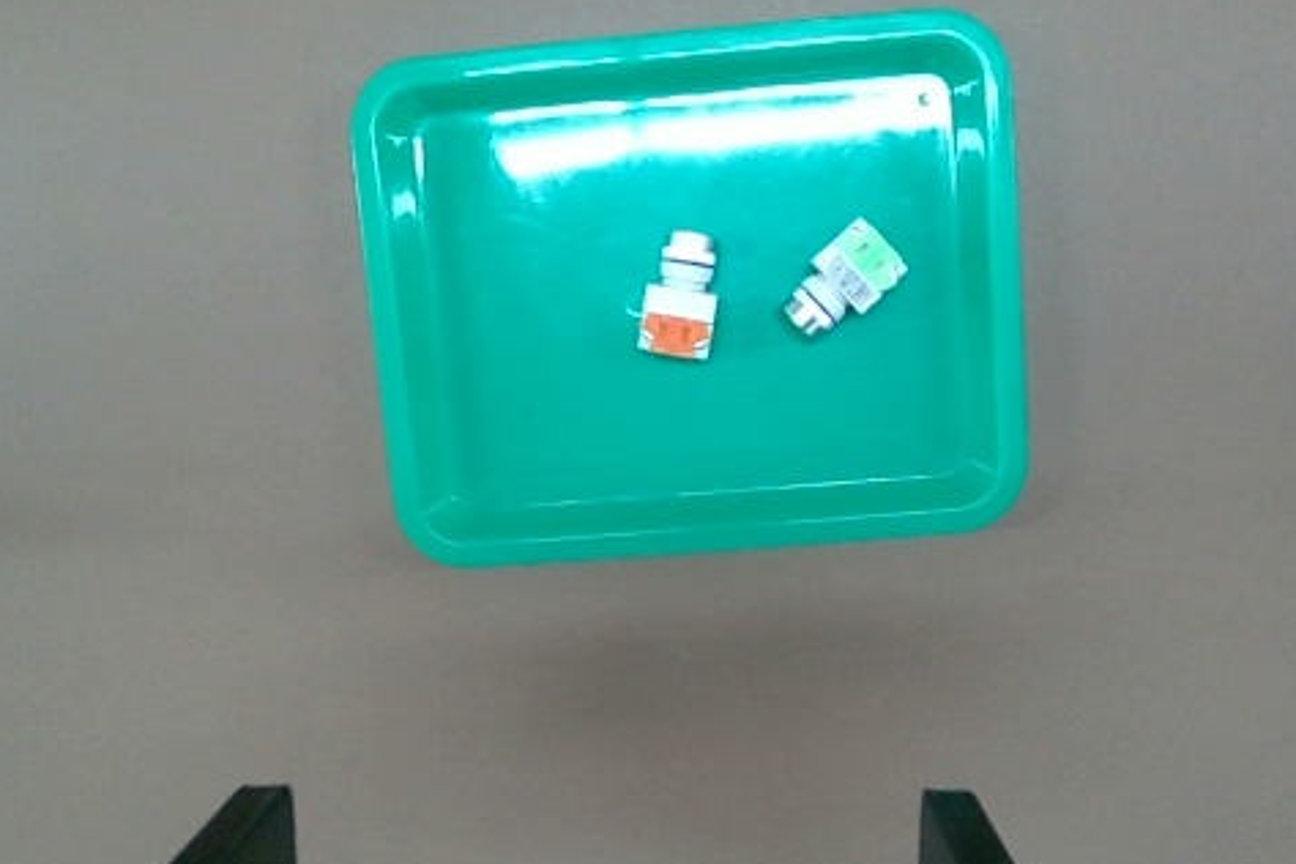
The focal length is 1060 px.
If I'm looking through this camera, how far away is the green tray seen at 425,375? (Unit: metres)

Around 0.566 metres.

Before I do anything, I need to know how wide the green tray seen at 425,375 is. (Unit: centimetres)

Just about 33.2 centimetres.

